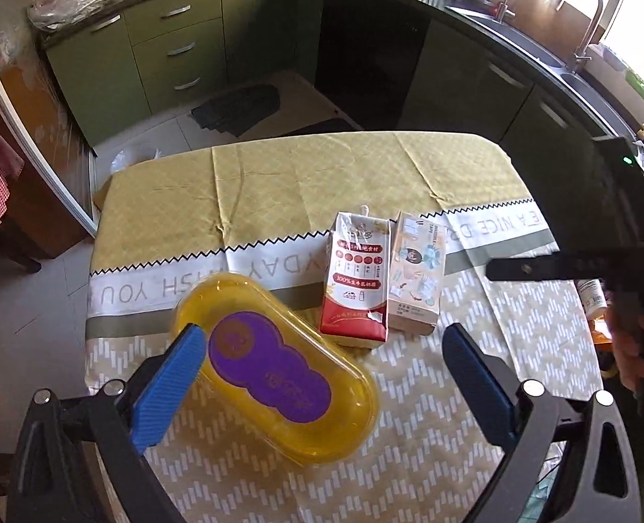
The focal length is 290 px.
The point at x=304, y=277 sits twenty-six centimetres from the camera.
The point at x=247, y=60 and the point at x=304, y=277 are one hundred fifty-three centimetres apart.
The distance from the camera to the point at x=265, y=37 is one hundred nineteen centimetres.
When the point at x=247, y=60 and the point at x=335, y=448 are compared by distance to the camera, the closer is the point at x=335, y=448.
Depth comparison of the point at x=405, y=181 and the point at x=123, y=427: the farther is the point at x=405, y=181.
